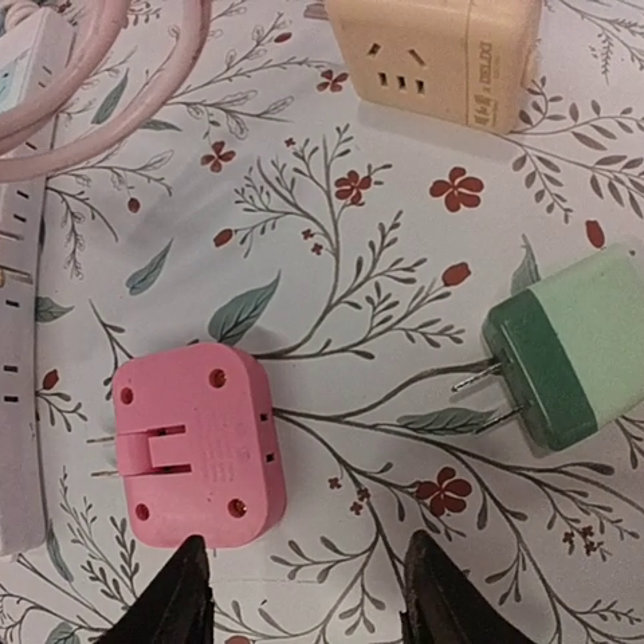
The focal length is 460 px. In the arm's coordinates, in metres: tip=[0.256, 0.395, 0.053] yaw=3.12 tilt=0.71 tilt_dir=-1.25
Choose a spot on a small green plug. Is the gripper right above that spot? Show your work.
Small green plug: at (584, 348)
Going straight down, the gripper lands at: (343, 519)
Offset right in the picture ≈ 0.068 m
Offset up in the picture ≈ 0.044 m
Picture right, in the arm's axes = (cos(yaw), sin(yaw)) = (cos(3.12), sin(3.12)) = (-1.000, 0.022)
Picture up, in the arm's axes = (-sin(yaw), cos(yaw)) = (-0.022, -1.000)
Move = offset right * picture right + offset up * picture up = 0.068 * (-1.000, 0.022) + 0.044 * (-0.022, -1.000) = (-0.069, -0.043) m
New position = tip + move = (0.256, 0.395) + (-0.069, -0.043) = (0.187, 0.352) m
Distance to move = sqrt((-0.069)^2 + (-0.043)^2) = 0.081 m
Lined up (within 0.02 m)? 0.081 >= 0.02, so no
